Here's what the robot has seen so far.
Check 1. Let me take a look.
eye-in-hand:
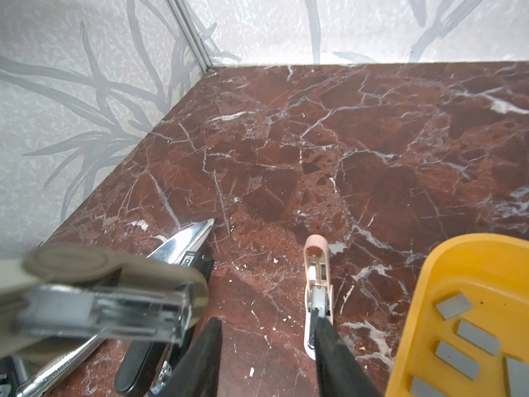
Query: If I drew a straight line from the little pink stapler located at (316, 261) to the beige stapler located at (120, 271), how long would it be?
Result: 170 mm.
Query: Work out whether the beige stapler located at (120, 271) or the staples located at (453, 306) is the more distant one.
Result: The staples.
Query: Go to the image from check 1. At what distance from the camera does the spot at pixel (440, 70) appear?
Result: 380 mm.
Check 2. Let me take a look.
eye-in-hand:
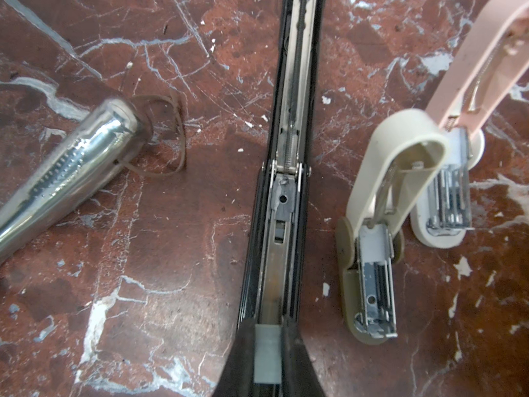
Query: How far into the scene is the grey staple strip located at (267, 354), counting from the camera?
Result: 80 mm.
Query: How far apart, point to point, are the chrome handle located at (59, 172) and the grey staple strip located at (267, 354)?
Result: 132 mm.
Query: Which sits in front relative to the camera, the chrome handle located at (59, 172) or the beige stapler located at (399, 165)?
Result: The beige stapler.
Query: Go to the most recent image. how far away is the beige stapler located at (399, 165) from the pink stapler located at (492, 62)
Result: 69 mm.
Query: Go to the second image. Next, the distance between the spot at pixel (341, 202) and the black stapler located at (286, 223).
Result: 48 mm.
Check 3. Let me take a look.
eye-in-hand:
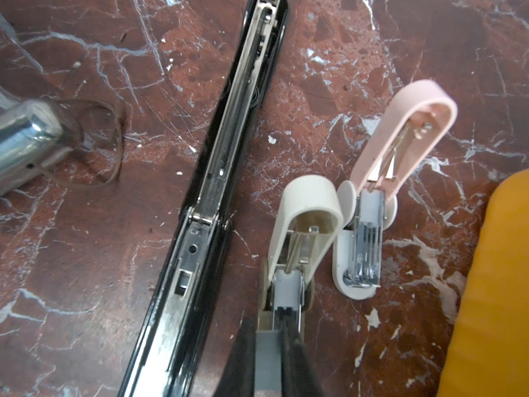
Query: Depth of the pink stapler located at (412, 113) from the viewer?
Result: 99 mm.
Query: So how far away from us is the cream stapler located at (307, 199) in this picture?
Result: 80 mm.
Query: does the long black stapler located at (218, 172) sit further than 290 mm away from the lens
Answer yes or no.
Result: No.
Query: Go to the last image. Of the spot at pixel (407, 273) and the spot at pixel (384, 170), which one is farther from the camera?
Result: The spot at pixel (407, 273).
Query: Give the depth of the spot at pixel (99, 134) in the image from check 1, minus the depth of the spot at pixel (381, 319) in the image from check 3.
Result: 438 mm.
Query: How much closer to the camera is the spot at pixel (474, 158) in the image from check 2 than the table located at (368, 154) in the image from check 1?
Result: 214 mm.
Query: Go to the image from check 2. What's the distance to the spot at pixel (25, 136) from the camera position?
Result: 154 mm.
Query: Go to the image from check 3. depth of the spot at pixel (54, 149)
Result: 113 mm.
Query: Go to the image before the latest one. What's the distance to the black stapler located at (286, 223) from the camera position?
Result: 112 mm.
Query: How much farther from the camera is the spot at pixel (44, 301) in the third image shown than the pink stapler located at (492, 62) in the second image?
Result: 29 mm.
